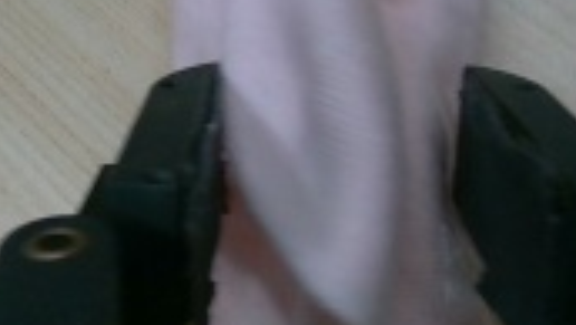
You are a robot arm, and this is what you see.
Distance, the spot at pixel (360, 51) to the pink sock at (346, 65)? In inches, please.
0.1 inches
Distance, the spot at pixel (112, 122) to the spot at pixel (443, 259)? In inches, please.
2.9 inches
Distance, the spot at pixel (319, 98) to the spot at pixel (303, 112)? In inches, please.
0.1 inches
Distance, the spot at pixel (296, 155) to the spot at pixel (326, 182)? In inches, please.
0.2 inches
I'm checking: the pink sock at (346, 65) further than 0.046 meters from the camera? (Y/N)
Y
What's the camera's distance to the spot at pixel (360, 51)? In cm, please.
9.8 centimeters
